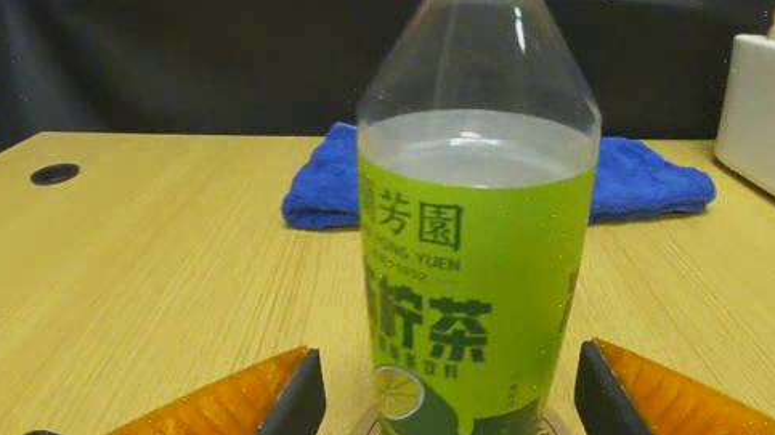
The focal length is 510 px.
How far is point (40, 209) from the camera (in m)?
0.35
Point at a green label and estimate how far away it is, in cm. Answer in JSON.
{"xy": [470, 246], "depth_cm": 11.1}
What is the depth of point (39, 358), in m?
0.19
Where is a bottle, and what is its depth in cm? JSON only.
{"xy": [478, 117], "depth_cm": 10.8}
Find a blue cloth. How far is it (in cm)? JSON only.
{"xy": [649, 185], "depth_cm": 39.2}
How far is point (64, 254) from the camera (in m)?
0.29
